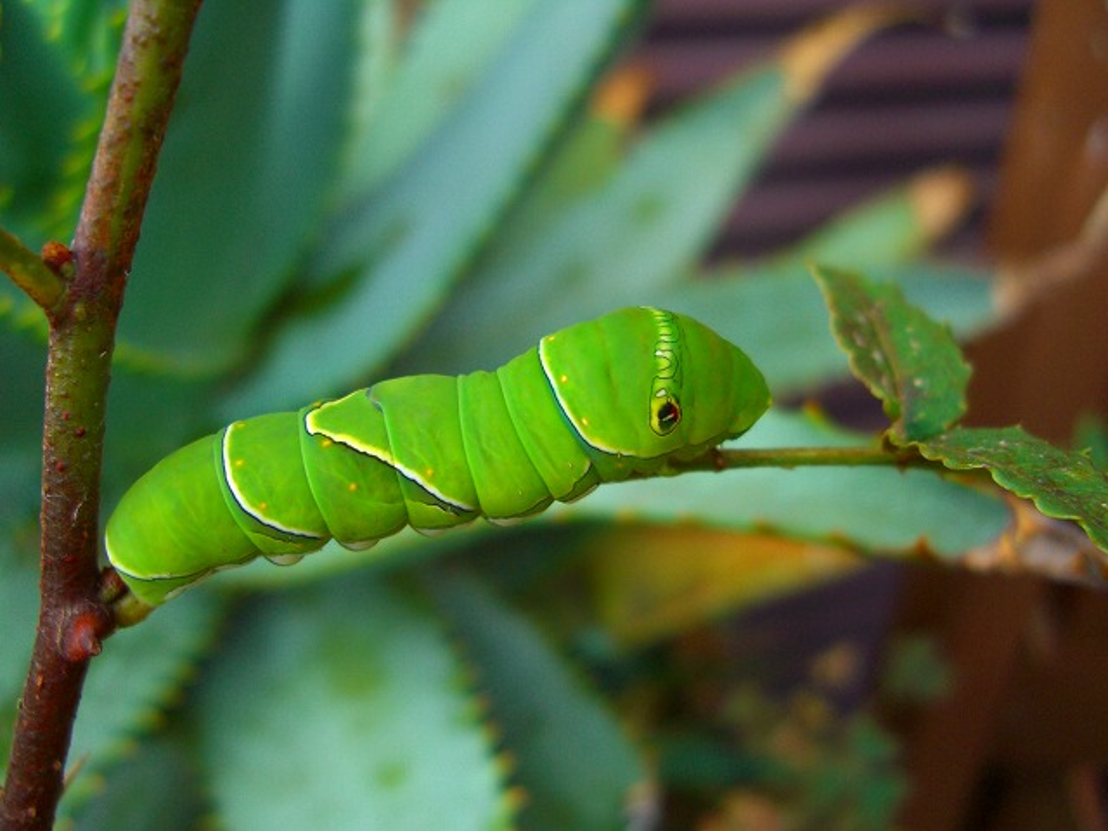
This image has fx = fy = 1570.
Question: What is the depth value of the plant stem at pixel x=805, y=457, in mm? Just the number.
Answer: 97

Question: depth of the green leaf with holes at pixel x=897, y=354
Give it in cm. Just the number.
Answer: 10.9

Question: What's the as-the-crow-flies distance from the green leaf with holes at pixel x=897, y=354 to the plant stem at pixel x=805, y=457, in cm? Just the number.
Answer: 1.6

